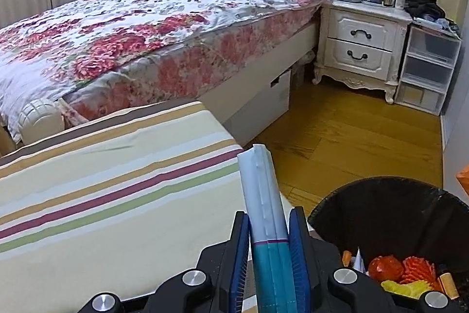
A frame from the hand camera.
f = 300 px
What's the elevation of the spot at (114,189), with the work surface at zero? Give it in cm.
approx. 0 centimetres
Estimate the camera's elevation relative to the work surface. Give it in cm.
approx. 21 centimetres
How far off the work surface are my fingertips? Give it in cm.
approx. 10 centimetres
